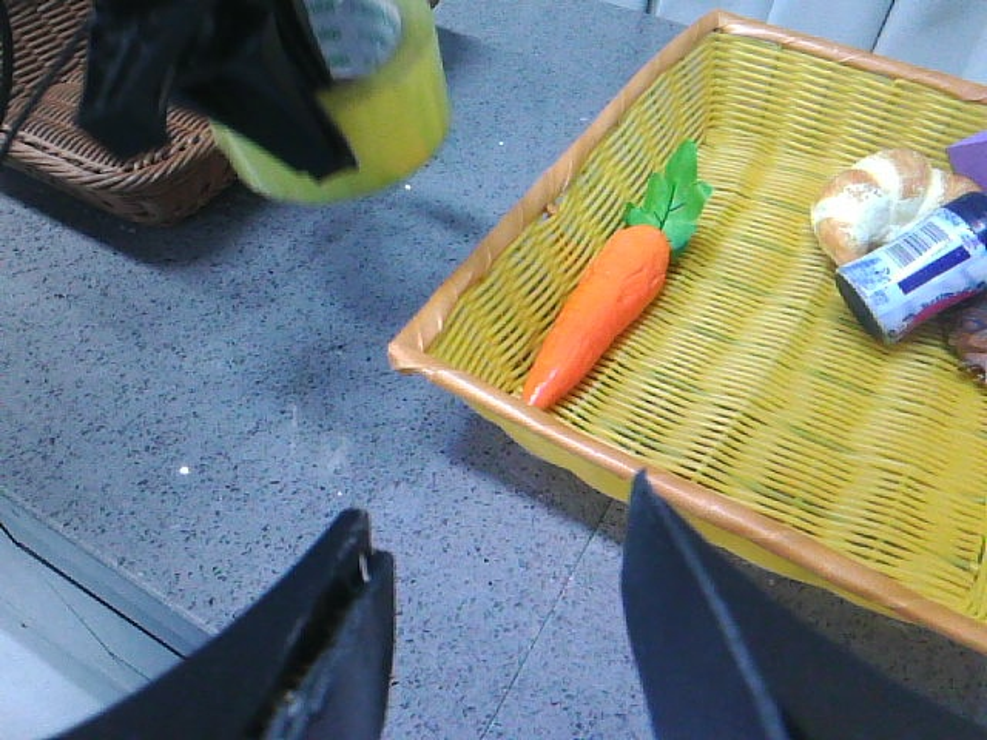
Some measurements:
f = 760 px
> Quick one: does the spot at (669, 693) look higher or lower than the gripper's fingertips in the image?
lower
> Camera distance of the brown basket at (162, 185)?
about 409 millimeters
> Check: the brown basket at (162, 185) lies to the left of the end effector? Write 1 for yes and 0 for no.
1
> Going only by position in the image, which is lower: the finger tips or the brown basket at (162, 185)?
the finger tips
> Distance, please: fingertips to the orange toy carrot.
about 290 millimeters
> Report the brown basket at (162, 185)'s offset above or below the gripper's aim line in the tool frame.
up: 11 millimeters
